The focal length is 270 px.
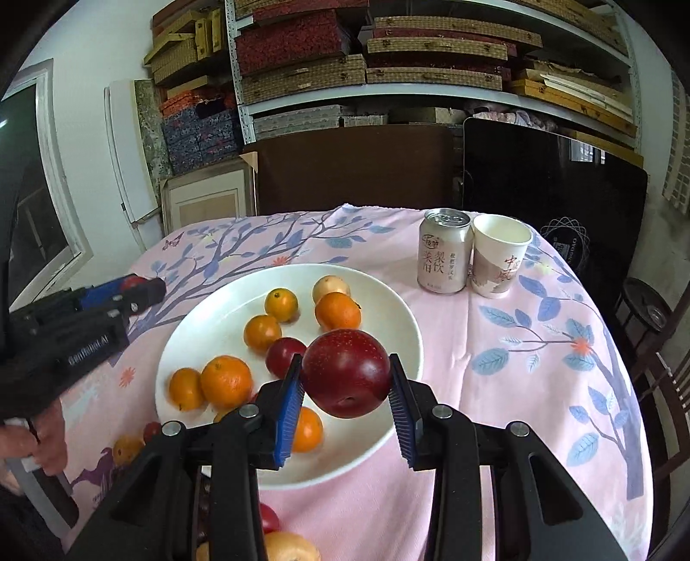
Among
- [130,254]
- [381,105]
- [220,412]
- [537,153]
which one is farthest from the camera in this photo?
[130,254]

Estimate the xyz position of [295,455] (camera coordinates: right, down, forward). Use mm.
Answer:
(-39, 122, 173)

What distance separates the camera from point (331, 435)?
185 millimetres

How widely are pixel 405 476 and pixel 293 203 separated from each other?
1.13 metres

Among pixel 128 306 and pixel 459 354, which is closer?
pixel 128 306

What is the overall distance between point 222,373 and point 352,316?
126mm

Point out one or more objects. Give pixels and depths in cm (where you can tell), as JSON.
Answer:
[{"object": "small red fruit", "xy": [285, 356]}, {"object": "paper cup", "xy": [498, 261], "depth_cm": 25.3}, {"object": "yellow fruit", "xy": [330, 287], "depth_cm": 27.6}, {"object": "drink can", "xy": [444, 257], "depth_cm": 27.6}, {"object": "dark red plum", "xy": [347, 373], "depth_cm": 9.7}, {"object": "pink tablecloth", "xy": [539, 345], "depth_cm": 21.6}]

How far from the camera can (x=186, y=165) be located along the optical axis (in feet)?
3.89

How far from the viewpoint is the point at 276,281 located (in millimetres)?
321

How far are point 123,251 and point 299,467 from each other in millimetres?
1487

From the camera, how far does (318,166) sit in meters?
1.01

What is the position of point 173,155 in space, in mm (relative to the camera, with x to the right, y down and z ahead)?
(-1014, -813, 1151)

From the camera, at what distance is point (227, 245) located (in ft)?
1.56

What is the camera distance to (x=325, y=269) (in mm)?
320

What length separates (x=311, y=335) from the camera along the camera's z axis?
0.27m

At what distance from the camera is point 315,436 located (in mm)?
164

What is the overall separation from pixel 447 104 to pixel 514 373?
111.4 cm

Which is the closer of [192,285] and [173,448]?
[173,448]
